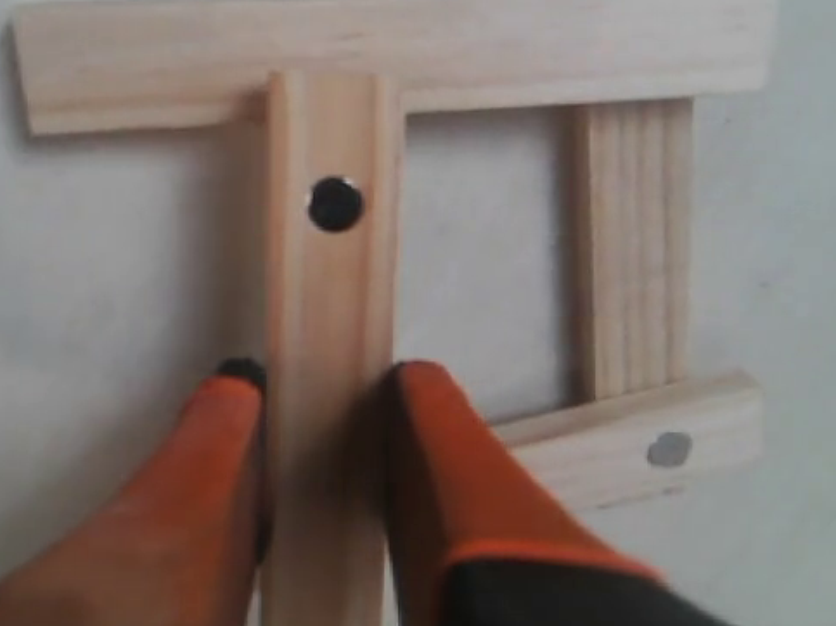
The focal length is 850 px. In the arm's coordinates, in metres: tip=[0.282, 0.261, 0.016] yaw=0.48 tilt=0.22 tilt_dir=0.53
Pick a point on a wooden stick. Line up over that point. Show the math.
Wooden stick: pixel (334, 249)
Spot straight below the gripper: (331, 422)
Offset right in the picture ≈ -0.001 m
Offset up in the picture ≈ 0.028 m
Picture right, in the arm's axes = (cos(yaw), sin(yaw)) = (cos(0.48), sin(0.48)) = (0.887, 0.462)
Picture up, in the arm's axes = (-sin(yaw), cos(yaw)) = (-0.462, 0.887)
Move = offset right × picture right + offset up × picture up = -0.001 × (0.887, 0.462) + 0.028 × (-0.462, 0.887) = (-0.014, 0.024) m
Target = tip + move = (0.282, 0.261) + (-0.014, 0.024) = (0.268, 0.285) m
Distance to move = √((-0.014)² + 0.024²) = 0.028 m
Already lined up (within 0.02 m)? 0.028 ≥ 0.02, so no
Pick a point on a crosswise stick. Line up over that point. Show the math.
Crosswise stick: pixel (390, 52)
Spot straight below the gripper: (331, 422)
Offset right in the picture ≈ 0.011 m
Offset up in the picture ≈ 0.049 m
Picture right, in the arm's axes = (cos(yaw), sin(yaw)) = (cos(0.48), sin(0.48)) = (0.887, 0.462)
Picture up, in the arm's axes = (-sin(yaw), cos(yaw)) = (-0.462, 0.887)
Move = offset right × picture right + offset up × picture up = 0.011 × (0.887, 0.462) + 0.049 × (-0.462, 0.887) = (-0.013, 0.049) m
Target = tip + move = (0.282, 0.261) + (-0.013, 0.049) = (0.269, 0.310) m
Distance to move = √((-0.013)² + 0.049²) = 0.051 m
Already lined up (within 0.02 m)? 0.051 ≥ 0.02, so no
